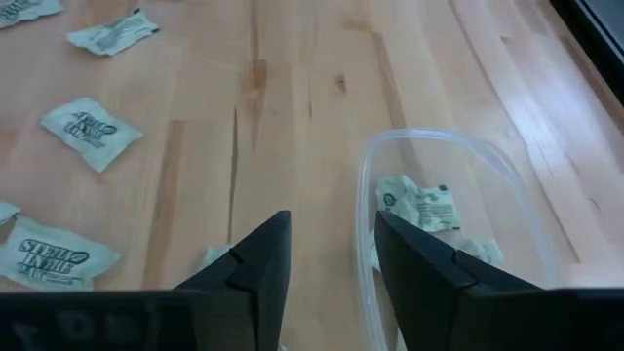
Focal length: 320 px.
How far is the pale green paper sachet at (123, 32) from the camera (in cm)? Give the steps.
Physical size ≈ 5.5 cm
Endpoints: (81, 47), (152, 23)
Apparent size = sqrt((152 - 81)^2 + (47 - 23)^2) = 75 px
Distance from the camera = focal length * physical size / apparent size = 320 * 5.5 / 75 = 23.5 cm
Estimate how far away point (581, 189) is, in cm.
24.3
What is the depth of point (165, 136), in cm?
21.2
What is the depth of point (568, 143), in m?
0.266
